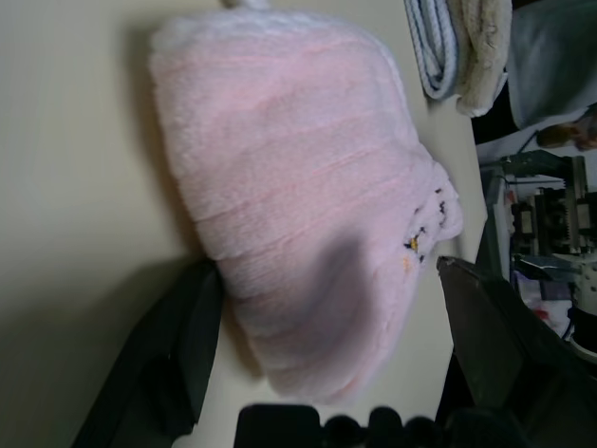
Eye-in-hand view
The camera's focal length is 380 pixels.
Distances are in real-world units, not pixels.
From pixel (345, 296) to pixel (69, 258) it is 0.079 metres.
The camera sees pixel (365, 114) at a depth of 0.132 metres.
Given pixel (383, 385) and pixel (82, 212), the farther one from the lens is pixel (383, 385).
The camera sees pixel (69, 258) at a depth of 0.085 metres.
Out of pixel (345, 296) and pixel (50, 379), the one further from the camera is pixel (345, 296).
The camera sees pixel (144, 108) at a depth of 0.105 metres.
